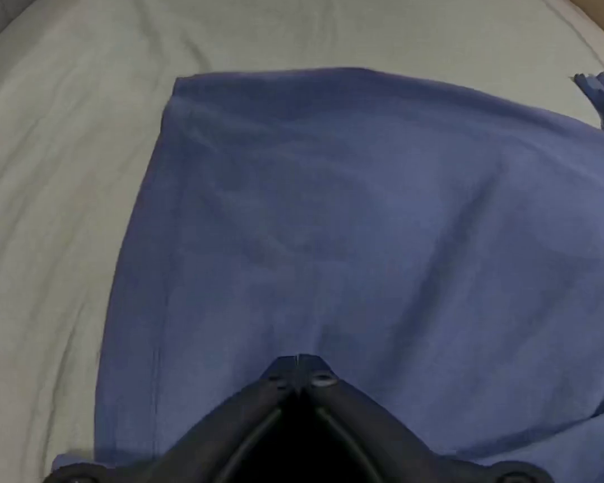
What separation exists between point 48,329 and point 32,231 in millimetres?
68

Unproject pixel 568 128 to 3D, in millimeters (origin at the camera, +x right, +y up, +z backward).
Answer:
(240, 98, -208)

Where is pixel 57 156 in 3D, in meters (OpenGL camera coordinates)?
(-0.175, 0.059, -0.179)

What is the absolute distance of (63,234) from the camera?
0.154m

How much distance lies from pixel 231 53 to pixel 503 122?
22.8 cm

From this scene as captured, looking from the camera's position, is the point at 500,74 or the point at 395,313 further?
the point at 500,74

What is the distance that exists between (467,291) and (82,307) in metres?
0.200

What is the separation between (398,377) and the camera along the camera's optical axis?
134 mm

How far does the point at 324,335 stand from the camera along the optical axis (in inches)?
5.64

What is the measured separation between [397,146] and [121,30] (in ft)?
1.022

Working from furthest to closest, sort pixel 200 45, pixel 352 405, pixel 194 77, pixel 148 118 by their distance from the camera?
pixel 200 45, pixel 194 77, pixel 148 118, pixel 352 405

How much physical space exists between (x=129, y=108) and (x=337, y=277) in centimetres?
18.9

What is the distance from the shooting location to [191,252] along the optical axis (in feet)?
0.512

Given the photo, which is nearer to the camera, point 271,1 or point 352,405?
point 352,405

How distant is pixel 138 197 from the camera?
166 millimetres

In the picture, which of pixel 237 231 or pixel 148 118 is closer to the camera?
pixel 237 231

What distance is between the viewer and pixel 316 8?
0.277 meters

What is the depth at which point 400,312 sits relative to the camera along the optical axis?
14.9 centimetres

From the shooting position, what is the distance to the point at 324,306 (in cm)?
14.9

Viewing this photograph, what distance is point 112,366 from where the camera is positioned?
4.99 inches

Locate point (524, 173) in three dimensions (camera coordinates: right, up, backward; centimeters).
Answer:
(15.8, 4.7, -18.8)

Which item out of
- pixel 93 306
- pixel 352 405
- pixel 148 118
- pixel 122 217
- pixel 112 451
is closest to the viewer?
pixel 352 405

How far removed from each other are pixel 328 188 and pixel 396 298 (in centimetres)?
7.0
